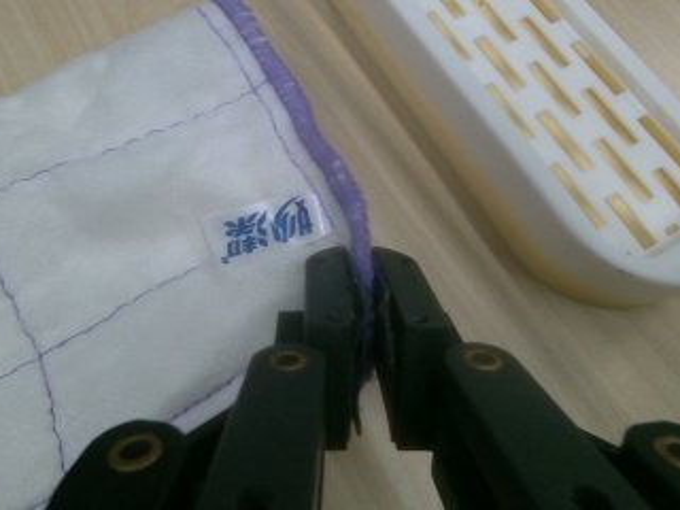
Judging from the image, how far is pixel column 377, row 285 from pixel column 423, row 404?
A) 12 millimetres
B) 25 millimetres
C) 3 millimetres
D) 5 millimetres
B)
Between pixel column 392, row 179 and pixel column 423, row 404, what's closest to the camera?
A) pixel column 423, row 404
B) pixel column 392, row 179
A)
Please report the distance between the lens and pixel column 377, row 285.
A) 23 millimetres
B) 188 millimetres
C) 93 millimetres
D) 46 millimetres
C)
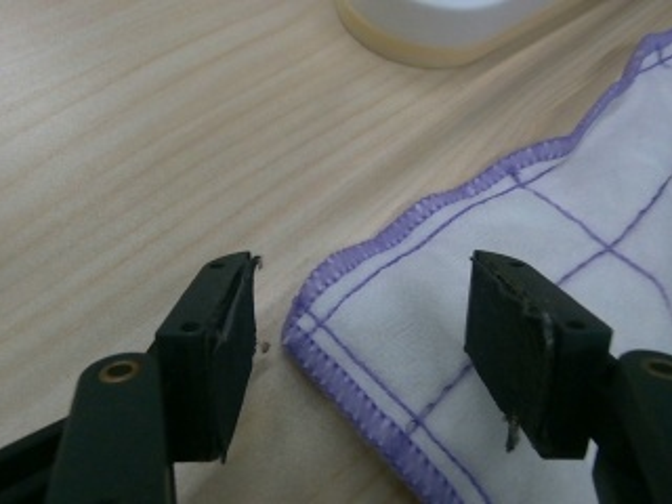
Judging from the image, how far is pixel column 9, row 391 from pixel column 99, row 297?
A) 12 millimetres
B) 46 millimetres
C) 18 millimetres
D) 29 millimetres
D)
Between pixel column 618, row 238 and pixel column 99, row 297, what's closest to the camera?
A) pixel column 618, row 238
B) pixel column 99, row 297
B)
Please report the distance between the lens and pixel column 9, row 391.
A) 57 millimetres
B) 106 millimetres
B)
